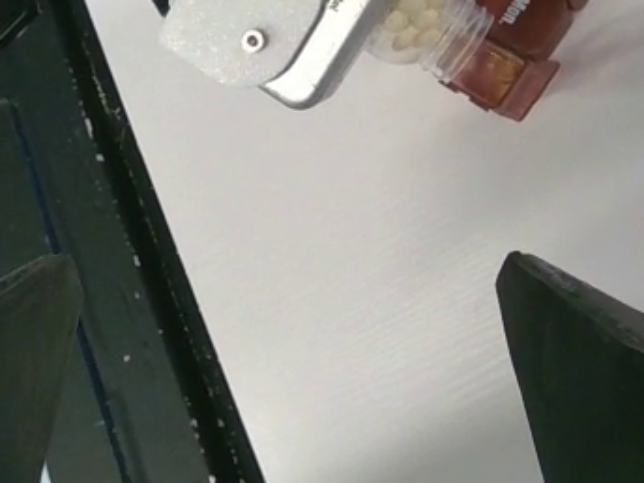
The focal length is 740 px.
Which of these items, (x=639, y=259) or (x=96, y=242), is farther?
(x=96, y=242)

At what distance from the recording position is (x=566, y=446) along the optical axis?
0.120 m

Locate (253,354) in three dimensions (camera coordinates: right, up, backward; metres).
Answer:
(-0.037, -0.061, -0.403)

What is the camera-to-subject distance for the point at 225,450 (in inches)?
16.47

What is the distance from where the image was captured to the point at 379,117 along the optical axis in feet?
1.232

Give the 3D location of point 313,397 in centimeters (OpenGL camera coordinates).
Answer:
(-0.5, -8.0, -38.3)

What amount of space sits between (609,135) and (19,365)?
0.275 metres

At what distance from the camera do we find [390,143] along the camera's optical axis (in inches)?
14.62

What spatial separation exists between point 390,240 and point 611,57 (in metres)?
0.132

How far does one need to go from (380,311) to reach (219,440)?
127mm

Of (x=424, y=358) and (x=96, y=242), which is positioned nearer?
(x=424, y=358)

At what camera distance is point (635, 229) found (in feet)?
1.028

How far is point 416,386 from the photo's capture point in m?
0.356

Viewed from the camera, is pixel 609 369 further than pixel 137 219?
No

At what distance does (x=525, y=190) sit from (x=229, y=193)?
16.7cm

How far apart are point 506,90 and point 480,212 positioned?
0.191 feet

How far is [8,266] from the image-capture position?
500 millimetres

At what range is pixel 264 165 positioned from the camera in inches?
16.07

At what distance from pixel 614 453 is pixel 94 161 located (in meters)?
0.421

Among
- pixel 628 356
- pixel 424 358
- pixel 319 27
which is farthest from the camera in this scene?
pixel 424 358

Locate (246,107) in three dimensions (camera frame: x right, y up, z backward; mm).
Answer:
(-44, 77, -418)

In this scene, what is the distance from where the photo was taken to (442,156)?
35.7 cm

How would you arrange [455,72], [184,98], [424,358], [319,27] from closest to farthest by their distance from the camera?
[319,27] < [455,72] < [424,358] < [184,98]
